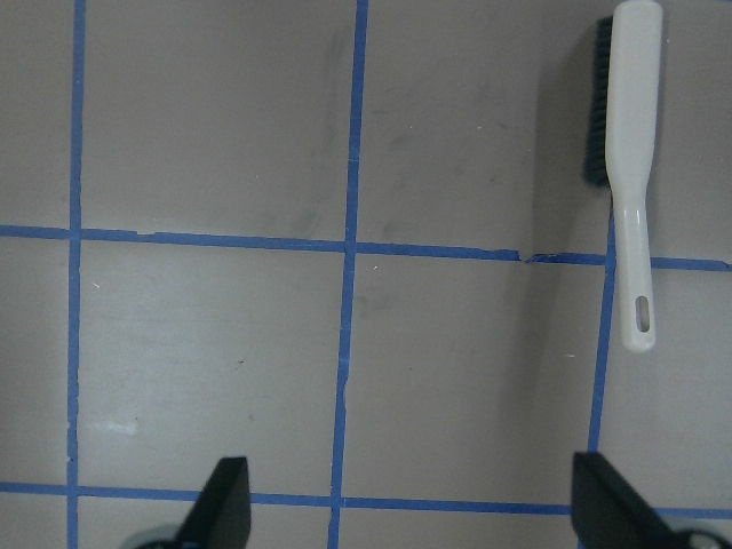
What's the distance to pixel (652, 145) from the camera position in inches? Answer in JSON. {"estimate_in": 16.6}
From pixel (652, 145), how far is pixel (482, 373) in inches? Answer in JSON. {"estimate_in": 9.4}
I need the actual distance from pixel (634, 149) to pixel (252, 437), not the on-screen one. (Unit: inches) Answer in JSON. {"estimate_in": 16.2}
